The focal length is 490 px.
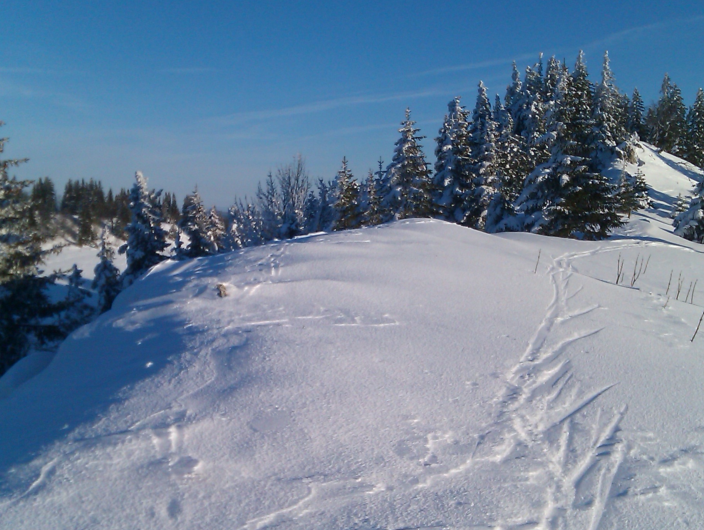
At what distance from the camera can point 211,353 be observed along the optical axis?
4.83 metres

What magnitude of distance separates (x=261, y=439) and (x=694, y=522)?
2.87m

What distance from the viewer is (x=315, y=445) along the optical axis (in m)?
3.61

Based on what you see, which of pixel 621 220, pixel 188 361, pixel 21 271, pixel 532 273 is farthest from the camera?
pixel 621 220

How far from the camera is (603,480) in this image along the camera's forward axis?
3352 mm

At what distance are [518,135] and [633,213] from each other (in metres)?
10.3

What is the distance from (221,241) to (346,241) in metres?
30.8

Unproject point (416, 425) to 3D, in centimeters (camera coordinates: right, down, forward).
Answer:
(52, 127, 390)

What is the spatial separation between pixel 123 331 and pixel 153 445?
2752 mm

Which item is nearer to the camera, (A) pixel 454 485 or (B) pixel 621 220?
(A) pixel 454 485

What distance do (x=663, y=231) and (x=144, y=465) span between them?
28853mm

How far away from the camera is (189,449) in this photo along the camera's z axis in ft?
11.6

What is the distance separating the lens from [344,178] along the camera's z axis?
2899cm

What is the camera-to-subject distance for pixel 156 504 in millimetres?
3084

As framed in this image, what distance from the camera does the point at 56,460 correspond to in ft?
11.5

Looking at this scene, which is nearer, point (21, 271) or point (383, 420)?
point (383, 420)

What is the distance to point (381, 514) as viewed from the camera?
3002mm

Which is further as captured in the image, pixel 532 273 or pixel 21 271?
pixel 21 271

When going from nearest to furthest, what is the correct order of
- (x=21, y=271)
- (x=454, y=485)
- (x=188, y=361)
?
(x=454, y=485) < (x=188, y=361) < (x=21, y=271)

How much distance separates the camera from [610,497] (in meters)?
3.19

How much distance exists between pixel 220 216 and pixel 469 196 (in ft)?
83.6

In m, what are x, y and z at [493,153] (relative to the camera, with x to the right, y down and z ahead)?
(7.22, -5.66, 24.29)

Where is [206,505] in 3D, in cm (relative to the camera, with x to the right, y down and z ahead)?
(-88, 147, 307)
